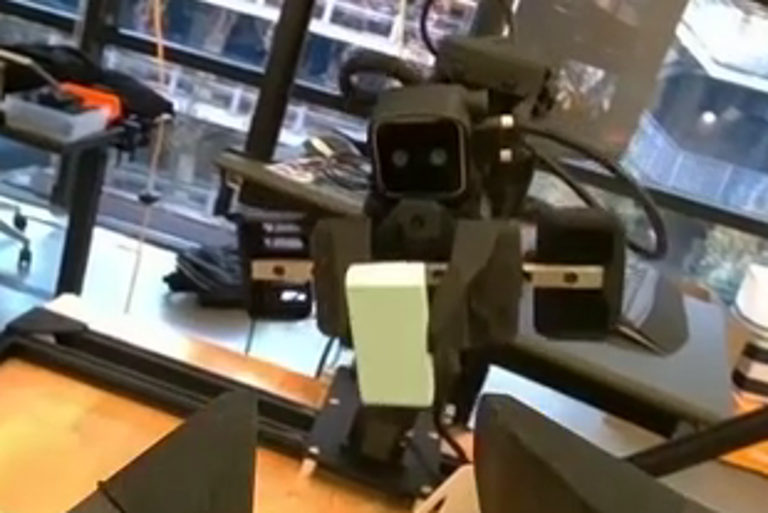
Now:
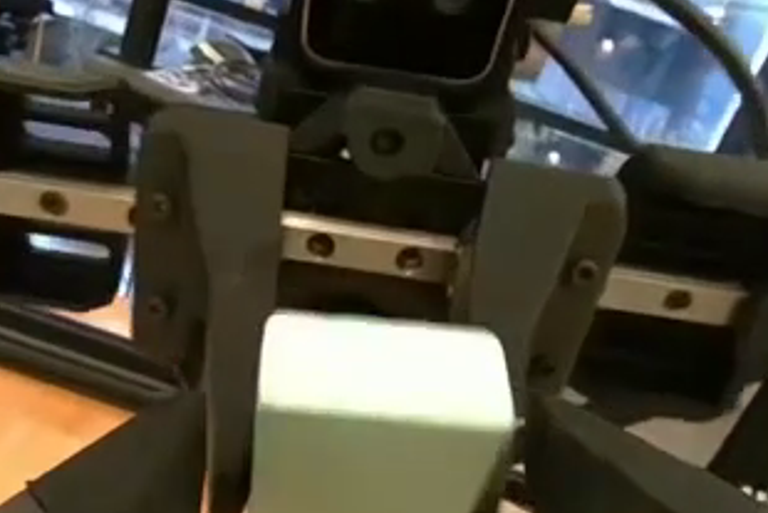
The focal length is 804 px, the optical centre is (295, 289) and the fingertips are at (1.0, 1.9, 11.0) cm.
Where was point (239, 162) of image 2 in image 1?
[353, 239]
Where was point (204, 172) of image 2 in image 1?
[339, 246]
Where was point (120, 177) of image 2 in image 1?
[307, 255]
